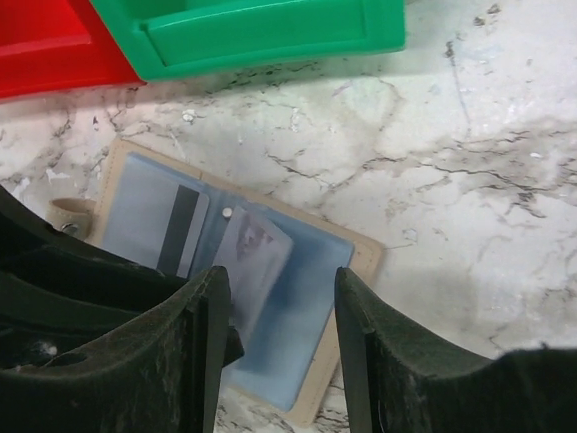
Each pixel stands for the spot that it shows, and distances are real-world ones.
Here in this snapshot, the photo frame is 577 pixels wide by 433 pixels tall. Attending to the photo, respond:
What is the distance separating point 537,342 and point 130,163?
0.225 meters

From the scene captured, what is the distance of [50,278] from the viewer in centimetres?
16.9

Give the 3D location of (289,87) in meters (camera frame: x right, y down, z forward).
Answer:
(0.001, -0.063, 0.215)

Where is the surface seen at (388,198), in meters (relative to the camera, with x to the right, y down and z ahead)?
(0.047, -0.008, 0.204)

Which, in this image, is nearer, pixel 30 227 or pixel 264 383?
pixel 30 227

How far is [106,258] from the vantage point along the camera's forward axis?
0.585 feet

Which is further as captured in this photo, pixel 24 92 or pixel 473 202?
pixel 24 92

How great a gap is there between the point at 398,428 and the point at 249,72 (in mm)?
192

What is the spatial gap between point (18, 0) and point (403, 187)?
244mm

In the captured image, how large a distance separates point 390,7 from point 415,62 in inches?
1.74

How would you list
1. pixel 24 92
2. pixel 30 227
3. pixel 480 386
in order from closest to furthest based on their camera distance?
1. pixel 480 386
2. pixel 30 227
3. pixel 24 92

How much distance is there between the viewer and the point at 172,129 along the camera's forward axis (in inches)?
9.31

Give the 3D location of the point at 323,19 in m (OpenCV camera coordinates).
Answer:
(0.014, -0.076, 0.167)

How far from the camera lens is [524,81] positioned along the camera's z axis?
18.3cm

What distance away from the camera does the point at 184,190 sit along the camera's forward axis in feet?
0.778

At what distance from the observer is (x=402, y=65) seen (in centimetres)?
19.8

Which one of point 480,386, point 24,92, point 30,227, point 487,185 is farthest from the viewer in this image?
point 24,92

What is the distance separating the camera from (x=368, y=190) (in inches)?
8.15

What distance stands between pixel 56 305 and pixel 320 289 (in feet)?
0.397

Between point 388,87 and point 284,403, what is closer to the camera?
point 388,87

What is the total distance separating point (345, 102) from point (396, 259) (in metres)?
0.079

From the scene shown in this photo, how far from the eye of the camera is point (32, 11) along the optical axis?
252 mm

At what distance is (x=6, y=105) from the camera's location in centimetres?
27.1
